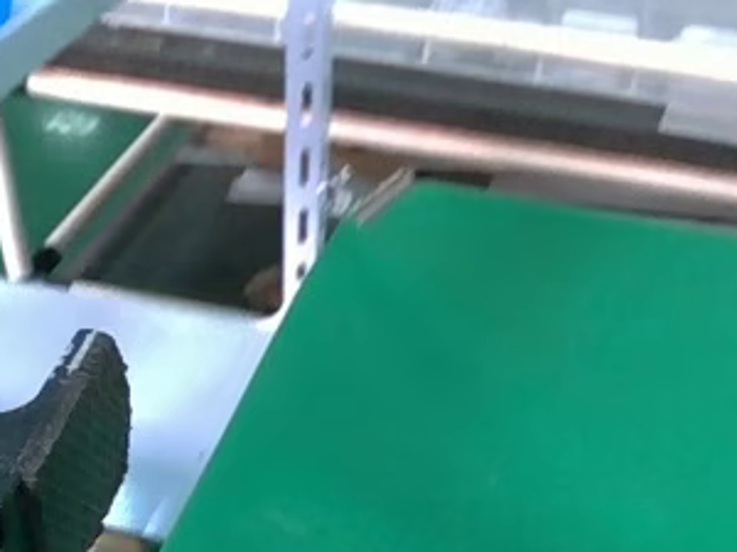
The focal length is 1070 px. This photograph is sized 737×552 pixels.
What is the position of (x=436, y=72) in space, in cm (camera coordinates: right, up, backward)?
(5.5, 16.2, -85.8)

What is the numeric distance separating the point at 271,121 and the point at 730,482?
19.41 inches

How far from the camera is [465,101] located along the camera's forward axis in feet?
2.730

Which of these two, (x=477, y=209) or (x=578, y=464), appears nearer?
(x=578, y=464)

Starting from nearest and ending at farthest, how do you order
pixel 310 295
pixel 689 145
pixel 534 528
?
pixel 534 528 → pixel 310 295 → pixel 689 145

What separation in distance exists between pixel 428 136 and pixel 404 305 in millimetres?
256

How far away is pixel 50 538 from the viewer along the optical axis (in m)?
0.125

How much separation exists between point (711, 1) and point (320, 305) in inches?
19.95

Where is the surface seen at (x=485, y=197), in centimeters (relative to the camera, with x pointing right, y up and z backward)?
(7.8, 5.2, -71.1)

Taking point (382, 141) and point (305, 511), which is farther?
point (382, 141)

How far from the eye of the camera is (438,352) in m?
0.592

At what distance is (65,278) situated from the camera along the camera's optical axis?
1.078m

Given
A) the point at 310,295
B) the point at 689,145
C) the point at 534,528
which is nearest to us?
the point at 534,528

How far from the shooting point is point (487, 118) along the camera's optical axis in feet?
2.718

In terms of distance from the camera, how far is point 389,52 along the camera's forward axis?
0.873 metres

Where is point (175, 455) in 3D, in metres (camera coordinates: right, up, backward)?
(-0.111, -0.104, -0.621)

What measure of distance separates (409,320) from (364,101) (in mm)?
296

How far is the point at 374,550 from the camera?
48.2 centimetres

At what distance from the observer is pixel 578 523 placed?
499 millimetres

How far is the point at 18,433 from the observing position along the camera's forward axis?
0.426 ft

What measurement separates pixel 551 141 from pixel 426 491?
0.388m

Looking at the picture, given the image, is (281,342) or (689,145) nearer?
(281,342)

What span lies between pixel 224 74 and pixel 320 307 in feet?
1.083
